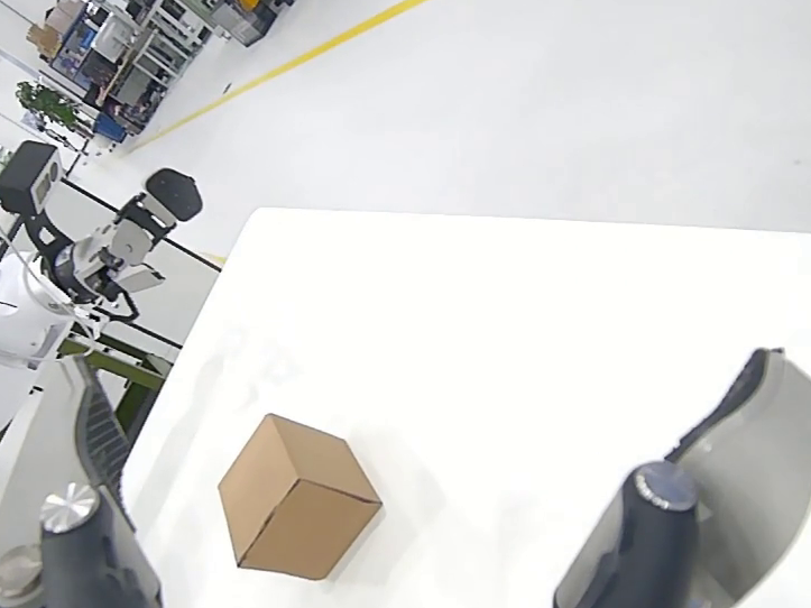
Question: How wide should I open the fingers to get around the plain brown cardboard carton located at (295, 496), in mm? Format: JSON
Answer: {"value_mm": 111}

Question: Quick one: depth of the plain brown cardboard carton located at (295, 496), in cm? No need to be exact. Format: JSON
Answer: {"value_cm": 37}

